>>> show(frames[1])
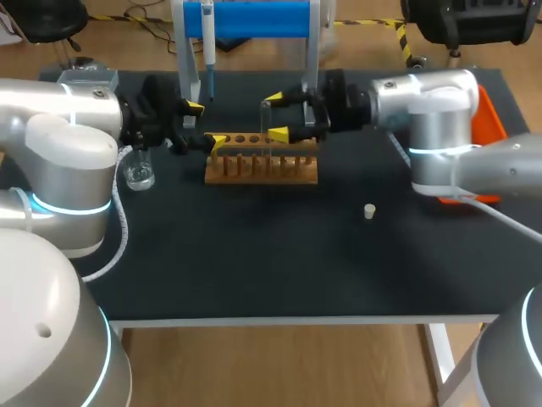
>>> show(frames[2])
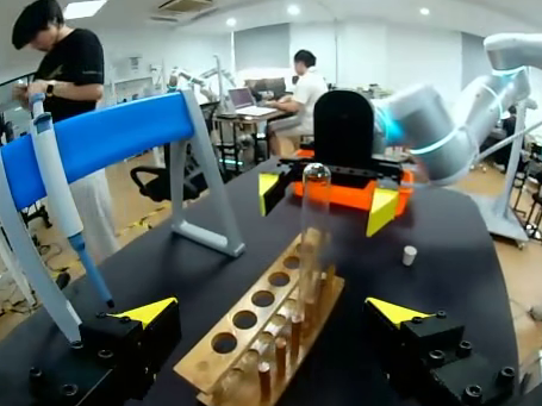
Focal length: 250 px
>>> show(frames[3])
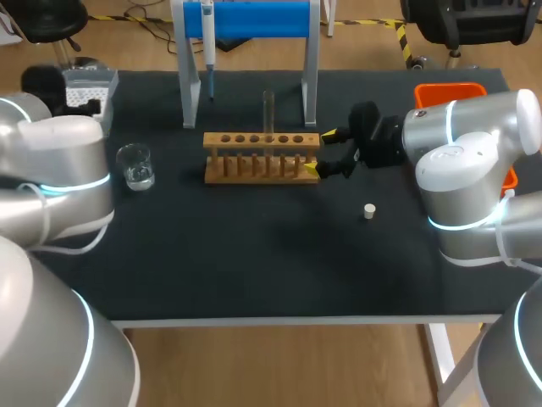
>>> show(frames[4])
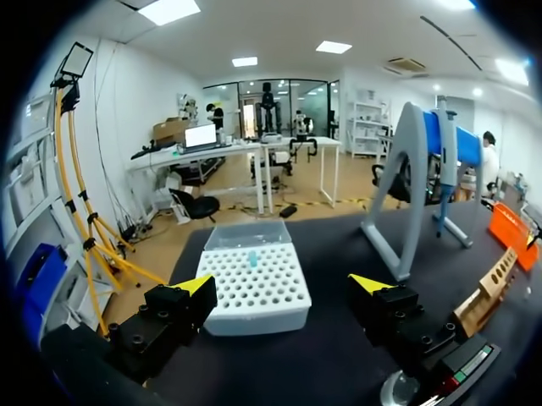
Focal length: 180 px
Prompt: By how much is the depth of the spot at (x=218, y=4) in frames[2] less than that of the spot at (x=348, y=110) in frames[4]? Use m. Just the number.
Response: 0.55

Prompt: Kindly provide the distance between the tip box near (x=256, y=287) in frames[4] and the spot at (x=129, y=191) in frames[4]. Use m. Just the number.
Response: 2.50

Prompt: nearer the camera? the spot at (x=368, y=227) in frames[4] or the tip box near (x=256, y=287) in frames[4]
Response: tip box near (x=256, y=287) in frames[4]

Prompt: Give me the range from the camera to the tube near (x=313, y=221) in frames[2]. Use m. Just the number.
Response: 0.18

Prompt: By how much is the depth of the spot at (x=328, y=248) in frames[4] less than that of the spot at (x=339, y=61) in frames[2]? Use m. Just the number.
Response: 4.20

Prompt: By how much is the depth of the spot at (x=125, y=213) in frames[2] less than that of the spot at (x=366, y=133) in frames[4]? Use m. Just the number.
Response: 1.76

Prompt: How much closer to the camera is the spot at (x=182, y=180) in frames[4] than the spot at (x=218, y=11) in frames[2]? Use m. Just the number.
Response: 0.81

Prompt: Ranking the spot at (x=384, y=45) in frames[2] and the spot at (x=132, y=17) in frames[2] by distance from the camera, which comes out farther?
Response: spot at (x=384, y=45) in frames[2]

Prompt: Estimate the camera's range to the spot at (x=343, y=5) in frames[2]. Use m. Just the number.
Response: 3.26

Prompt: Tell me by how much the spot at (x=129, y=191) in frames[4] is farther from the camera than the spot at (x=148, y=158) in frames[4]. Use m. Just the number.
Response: 0.30

